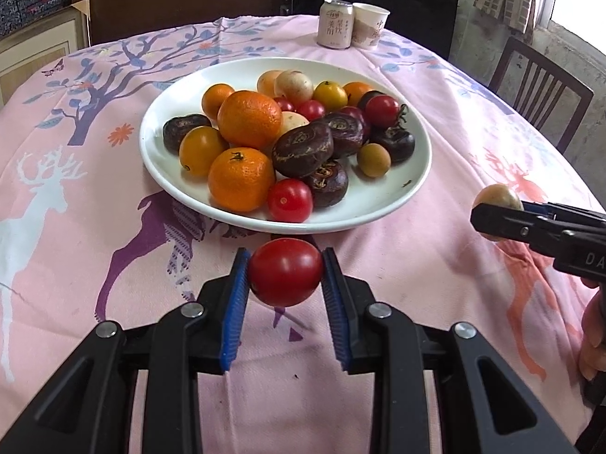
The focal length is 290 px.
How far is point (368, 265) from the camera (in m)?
0.178
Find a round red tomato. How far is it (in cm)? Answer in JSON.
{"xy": [285, 272], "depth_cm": 10.4}
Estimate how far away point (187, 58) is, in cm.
42.1
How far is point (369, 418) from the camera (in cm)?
10.8
